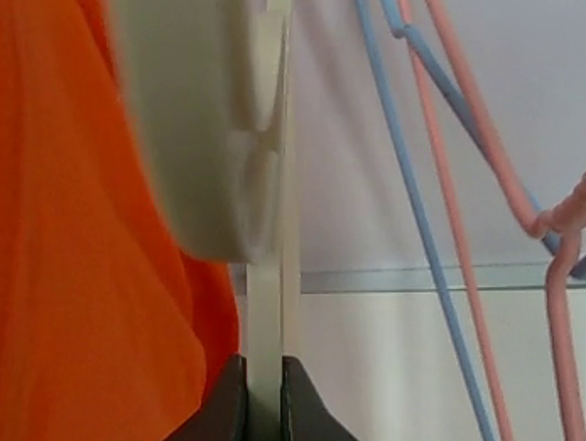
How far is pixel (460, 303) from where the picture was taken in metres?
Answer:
roughly 0.570 metres
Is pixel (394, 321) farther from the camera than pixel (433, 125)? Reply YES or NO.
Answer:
YES
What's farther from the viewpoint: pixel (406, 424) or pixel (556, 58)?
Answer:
pixel (406, 424)
